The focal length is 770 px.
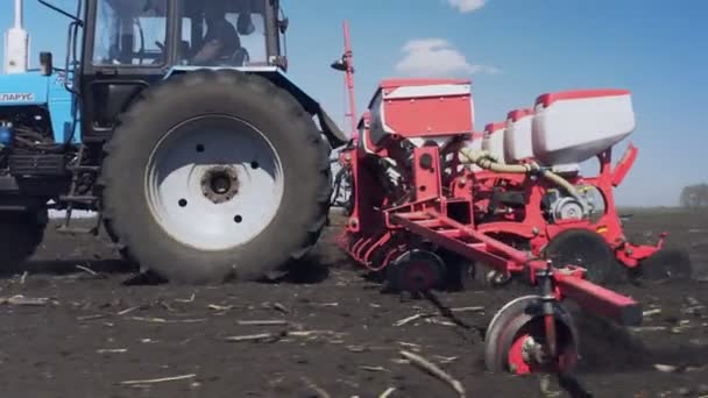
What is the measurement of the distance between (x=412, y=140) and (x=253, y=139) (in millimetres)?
1110

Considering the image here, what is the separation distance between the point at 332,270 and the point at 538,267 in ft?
11.2

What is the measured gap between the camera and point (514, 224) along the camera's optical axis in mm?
5102

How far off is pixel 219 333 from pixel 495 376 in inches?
56.2

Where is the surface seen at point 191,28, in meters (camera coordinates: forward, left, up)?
(5.67, 1.20, 1.26)

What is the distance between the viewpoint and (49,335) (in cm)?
358

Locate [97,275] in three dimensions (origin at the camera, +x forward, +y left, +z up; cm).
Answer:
(583, 195, -58)

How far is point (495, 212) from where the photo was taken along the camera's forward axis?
5371 millimetres

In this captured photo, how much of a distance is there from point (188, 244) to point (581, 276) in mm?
2977

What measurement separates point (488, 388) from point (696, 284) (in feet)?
10.1

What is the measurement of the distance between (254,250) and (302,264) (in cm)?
143

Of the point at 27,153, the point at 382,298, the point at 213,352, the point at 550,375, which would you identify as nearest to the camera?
the point at 550,375

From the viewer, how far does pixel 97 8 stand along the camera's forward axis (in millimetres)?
5660

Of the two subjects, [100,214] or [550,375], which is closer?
[550,375]

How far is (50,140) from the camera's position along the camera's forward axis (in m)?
6.01

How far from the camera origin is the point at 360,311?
4137mm

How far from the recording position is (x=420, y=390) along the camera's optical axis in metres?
2.67

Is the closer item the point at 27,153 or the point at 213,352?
the point at 213,352

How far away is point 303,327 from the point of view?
3.74 metres

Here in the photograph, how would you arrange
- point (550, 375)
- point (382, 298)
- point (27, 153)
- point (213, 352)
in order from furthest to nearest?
point (27, 153), point (382, 298), point (213, 352), point (550, 375)

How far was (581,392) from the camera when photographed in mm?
2580

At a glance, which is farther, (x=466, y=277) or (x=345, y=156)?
(x=345, y=156)

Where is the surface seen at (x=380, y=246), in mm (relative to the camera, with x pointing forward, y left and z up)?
(5605, -192, -345)
